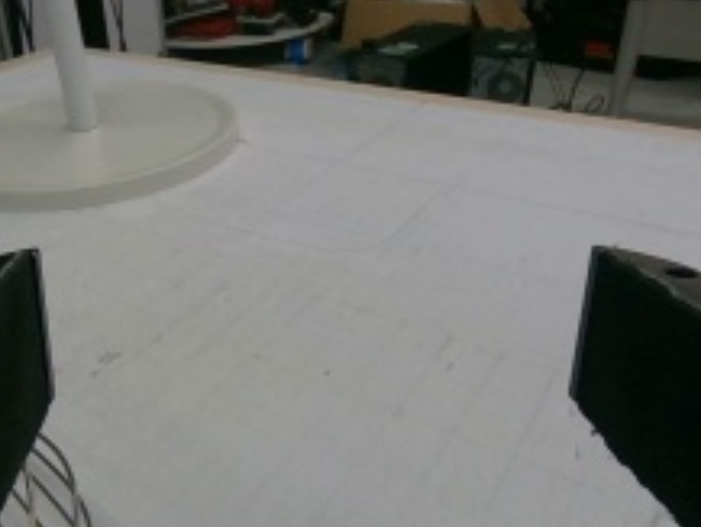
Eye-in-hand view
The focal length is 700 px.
> Is the spot at pixel (505, 163) farther from the camera than the spot at pixel (150, 27), or is it the other way around?
spot at pixel (150, 27)
> What is the distance between the camera and the spot at pixel (628, 24), in m? Number only.
1.955
> Which would the camera see as farther away: the spot at pixel (463, 360) or the spot at pixel (628, 147)?
spot at pixel (628, 147)
> What is the depth value of the spot at pixel (20, 4), in m? Number only.
1.398
> What distance separates the spot at pixel (224, 140) from the camera, in m? Number only.
0.433
> How far would I have to move to get from the spot at pixel (505, 163) to the spot at pixel (150, 27) in a straight line, in m? Number only.
2.529
> Let me check the distance from the spot at pixel (224, 140) to the spot at pixel (628, 24). Measure in m. Number only.
1.799
